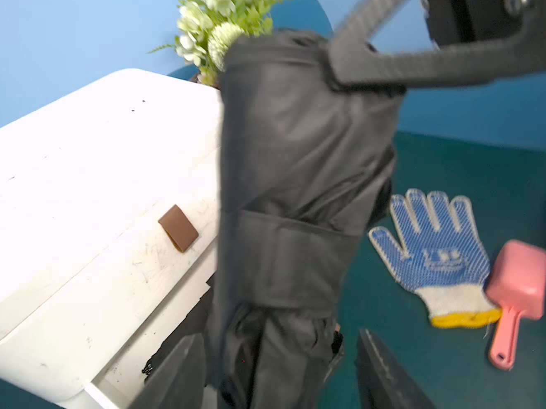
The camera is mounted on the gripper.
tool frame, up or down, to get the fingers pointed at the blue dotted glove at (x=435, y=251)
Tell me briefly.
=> Shift down.
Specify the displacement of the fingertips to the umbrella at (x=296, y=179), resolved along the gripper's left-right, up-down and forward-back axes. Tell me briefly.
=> Estimate: 0.5cm to the right, 4.5cm up and 2.2cm forward.
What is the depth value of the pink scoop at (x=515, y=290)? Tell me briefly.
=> About 30.1cm.
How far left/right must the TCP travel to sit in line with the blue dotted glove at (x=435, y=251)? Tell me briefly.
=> Approximately 20.9cm to the right.
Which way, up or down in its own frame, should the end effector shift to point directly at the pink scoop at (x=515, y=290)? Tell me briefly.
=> Move the gripper down.
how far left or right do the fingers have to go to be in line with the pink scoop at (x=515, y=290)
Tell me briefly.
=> About 25.6cm to the right.
